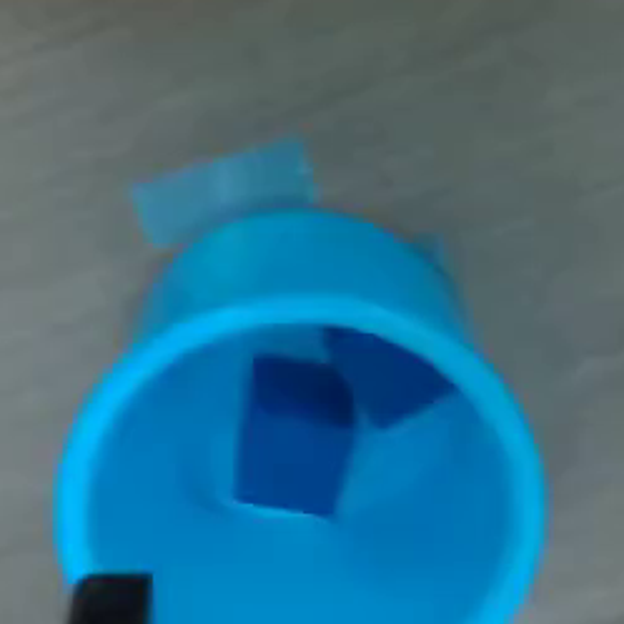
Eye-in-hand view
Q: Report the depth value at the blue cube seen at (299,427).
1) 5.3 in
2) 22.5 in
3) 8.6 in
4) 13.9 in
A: 4)
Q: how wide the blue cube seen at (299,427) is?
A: 1.0 in
